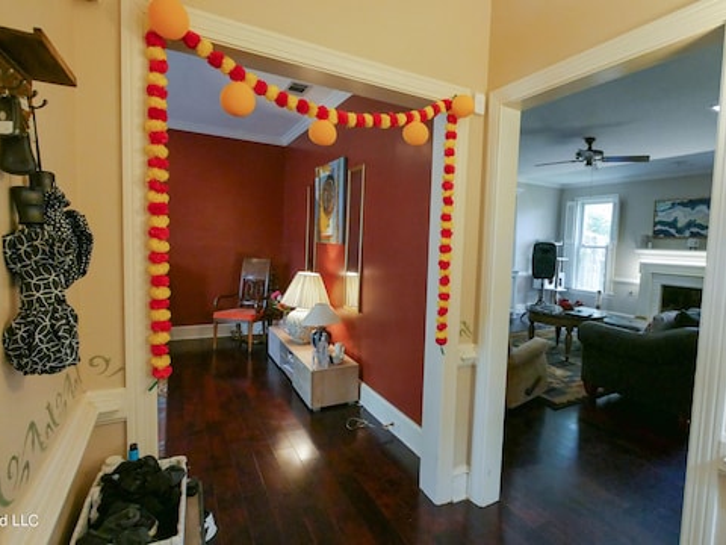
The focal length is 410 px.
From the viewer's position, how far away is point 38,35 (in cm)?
76

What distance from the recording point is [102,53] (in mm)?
1418

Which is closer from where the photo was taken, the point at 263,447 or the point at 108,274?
the point at 108,274

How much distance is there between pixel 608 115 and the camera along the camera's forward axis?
3688 millimetres

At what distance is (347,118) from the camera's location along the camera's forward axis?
1.89 m

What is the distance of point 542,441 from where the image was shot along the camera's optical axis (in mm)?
2812

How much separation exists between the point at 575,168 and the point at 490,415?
5.68 m

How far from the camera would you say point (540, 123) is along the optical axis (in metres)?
4.12

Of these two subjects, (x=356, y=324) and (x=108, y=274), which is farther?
(x=356, y=324)

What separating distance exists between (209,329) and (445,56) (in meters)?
4.80

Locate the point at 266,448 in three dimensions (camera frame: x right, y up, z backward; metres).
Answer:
(-0.62, -1.17, -2.80)

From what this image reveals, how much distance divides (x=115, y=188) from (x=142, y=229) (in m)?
0.15

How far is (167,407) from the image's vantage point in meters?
3.43

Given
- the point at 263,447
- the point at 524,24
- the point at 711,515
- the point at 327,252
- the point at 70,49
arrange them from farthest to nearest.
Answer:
1. the point at 327,252
2. the point at 263,447
3. the point at 524,24
4. the point at 70,49
5. the point at 711,515

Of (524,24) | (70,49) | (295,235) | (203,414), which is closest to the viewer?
(70,49)

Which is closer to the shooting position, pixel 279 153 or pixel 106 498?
pixel 106 498

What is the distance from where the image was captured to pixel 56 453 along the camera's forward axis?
44.9 inches

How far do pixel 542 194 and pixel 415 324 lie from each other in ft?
21.3

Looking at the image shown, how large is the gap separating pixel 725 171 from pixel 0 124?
172 centimetres

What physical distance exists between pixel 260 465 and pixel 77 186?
1.90 m

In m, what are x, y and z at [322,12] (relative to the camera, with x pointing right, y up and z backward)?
(-0.15, 1.07, -1.72)

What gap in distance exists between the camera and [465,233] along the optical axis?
210cm

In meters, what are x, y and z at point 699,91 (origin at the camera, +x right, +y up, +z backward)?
(2.69, 1.44, -2.94)
